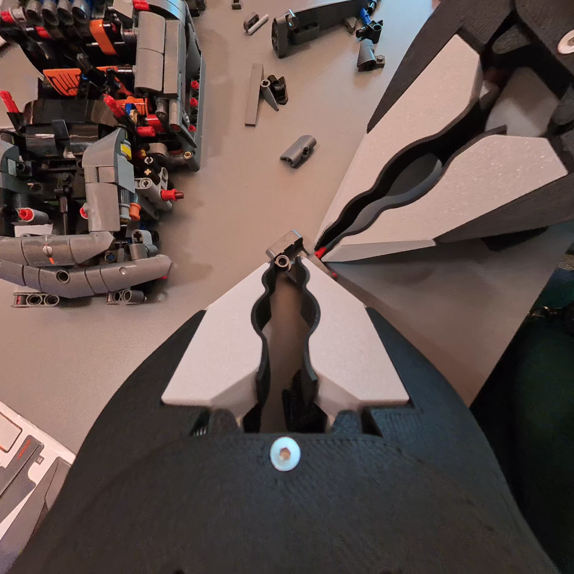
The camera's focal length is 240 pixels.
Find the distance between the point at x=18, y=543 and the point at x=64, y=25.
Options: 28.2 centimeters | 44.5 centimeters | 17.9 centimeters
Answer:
28.2 centimeters
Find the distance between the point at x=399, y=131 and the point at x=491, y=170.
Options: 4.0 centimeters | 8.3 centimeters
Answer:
4.0 centimeters
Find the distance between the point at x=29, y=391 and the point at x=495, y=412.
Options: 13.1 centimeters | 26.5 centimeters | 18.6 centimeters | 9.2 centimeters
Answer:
26.5 centimeters
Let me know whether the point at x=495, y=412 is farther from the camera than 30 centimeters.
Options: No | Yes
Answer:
No
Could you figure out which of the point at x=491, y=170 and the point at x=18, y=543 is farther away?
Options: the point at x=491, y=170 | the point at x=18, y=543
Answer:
the point at x=18, y=543
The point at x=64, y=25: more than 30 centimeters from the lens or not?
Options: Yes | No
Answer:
No
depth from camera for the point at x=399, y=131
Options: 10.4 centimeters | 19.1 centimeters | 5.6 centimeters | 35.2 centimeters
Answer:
10.4 centimeters
